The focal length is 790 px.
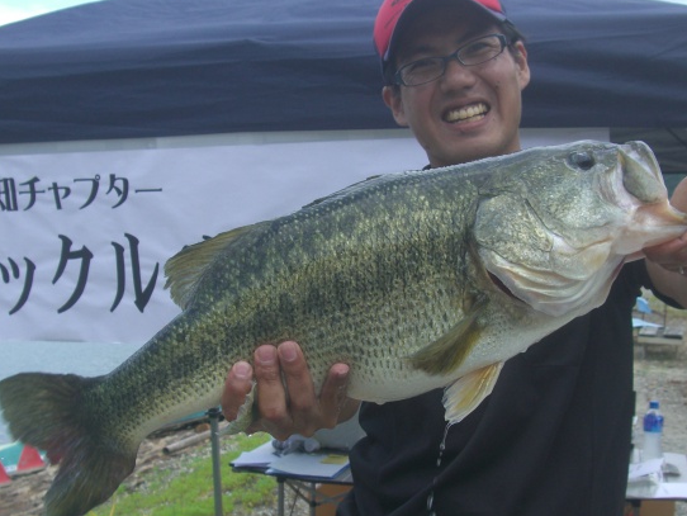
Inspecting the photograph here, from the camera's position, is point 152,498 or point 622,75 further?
point 152,498

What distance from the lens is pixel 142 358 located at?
2.16 m

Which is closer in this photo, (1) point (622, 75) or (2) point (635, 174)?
(2) point (635, 174)

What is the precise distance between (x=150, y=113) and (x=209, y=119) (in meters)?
0.28

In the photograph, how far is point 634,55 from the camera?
10.5 ft

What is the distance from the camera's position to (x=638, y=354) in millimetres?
17713

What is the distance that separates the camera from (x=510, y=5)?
3.55 meters

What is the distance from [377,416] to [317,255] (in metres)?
0.51

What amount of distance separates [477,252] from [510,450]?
490 mm

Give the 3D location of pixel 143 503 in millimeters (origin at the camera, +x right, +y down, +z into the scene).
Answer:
(-1960, 2420, 7777)

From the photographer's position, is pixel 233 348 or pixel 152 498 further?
pixel 152 498

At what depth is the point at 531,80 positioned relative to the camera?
3.28 metres

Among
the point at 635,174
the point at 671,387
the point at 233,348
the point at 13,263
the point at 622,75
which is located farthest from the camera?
the point at 671,387

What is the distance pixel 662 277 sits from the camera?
2.03 metres

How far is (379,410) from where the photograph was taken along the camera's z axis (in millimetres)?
2171

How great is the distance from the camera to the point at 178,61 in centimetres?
358

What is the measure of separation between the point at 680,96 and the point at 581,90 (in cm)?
40

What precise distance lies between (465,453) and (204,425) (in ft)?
38.7

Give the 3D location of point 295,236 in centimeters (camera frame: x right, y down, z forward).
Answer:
(-12, -5, 202)

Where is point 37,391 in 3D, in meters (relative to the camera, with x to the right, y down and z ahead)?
(-0.89, 0.39, 2.33)

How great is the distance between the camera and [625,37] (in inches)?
127

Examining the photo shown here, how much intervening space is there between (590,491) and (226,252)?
3.65 ft

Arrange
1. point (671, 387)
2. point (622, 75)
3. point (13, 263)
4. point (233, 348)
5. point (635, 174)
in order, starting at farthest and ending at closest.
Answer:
1. point (671, 387)
2. point (13, 263)
3. point (622, 75)
4. point (233, 348)
5. point (635, 174)
